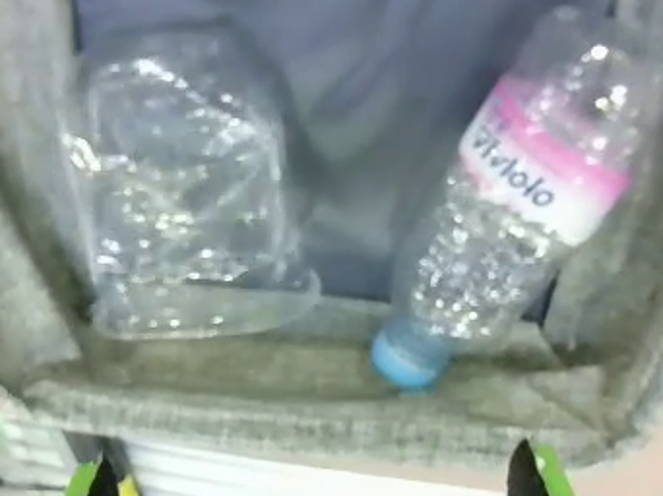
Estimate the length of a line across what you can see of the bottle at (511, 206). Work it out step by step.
Actual size ~ 5.4 cm
Edge pixels: (451, 166), (575, 249)
Apparent size = sqrt((575 - 451)**2 + (249 - 166)**2) = 149 px
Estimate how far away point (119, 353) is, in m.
0.33
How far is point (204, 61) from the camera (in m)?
0.27
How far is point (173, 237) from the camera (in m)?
0.32
